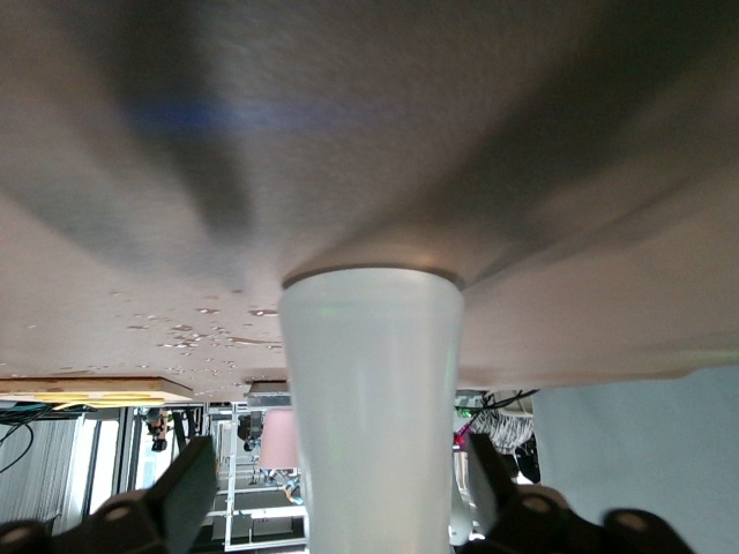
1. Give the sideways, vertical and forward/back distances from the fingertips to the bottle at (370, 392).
Right 0.4 inches / up 1.0 inches / back 0.7 inches
